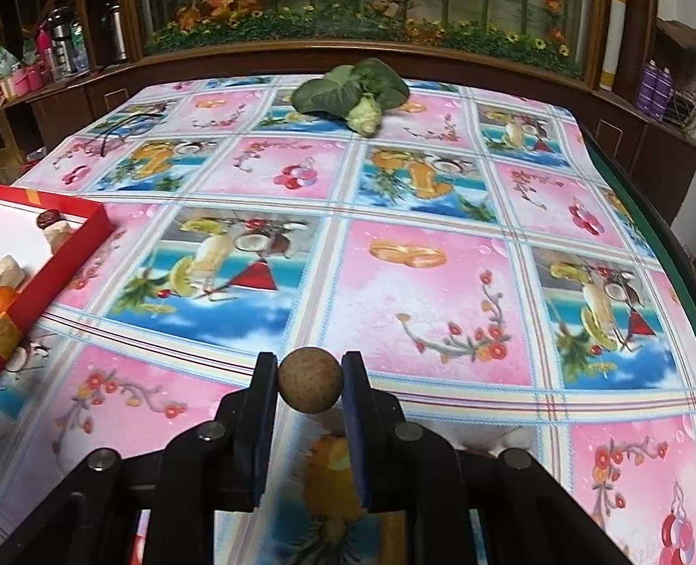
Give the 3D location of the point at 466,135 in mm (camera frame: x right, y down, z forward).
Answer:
(156, -186, 418)

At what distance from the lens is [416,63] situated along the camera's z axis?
1.039 m

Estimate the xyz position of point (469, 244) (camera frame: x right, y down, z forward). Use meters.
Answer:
(0.093, -0.028, 0.263)

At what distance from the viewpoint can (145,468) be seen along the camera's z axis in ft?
0.197

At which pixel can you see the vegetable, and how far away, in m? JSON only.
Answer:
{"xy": [357, 92], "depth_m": 0.373}

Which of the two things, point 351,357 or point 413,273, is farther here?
point 413,273

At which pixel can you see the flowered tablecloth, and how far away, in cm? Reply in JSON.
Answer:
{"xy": [428, 268], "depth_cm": 24.3}

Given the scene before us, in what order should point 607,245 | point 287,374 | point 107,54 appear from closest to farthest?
1. point 287,374
2. point 607,245
3. point 107,54

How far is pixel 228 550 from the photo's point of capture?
11.5 centimetres

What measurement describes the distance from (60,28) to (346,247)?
1.952 metres

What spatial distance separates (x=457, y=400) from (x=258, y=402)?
0.412ft

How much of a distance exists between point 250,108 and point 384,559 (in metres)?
0.521

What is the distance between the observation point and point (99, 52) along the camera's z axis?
3.463 ft

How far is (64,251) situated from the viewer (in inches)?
8.10

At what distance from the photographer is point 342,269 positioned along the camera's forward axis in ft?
0.782

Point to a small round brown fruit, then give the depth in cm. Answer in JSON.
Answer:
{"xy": [311, 380], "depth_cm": 10.3}

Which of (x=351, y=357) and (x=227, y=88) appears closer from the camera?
(x=351, y=357)

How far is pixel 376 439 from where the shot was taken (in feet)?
0.240

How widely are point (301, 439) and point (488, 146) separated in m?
0.394

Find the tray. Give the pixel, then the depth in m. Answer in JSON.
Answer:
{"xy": [70, 245], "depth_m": 0.212}

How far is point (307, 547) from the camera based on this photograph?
0.121m
